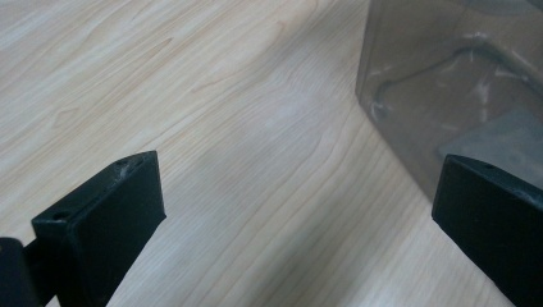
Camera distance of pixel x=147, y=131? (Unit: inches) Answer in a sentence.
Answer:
The depth is 7.7 in.
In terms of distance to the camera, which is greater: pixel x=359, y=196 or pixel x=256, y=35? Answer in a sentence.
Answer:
Pixel x=256, y=35 is more distant.
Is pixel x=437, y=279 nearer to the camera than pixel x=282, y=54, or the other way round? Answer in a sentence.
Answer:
Pixel x=437, y=279 is in front.
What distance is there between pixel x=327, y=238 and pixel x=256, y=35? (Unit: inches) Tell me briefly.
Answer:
About 6.7 in, straight-line.
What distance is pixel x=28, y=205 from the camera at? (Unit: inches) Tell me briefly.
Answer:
7.0 in, roughly.
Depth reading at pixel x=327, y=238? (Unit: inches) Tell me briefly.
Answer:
6.3 in from the camera.
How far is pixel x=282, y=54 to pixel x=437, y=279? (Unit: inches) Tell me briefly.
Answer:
Somewhere around 7.2 in.
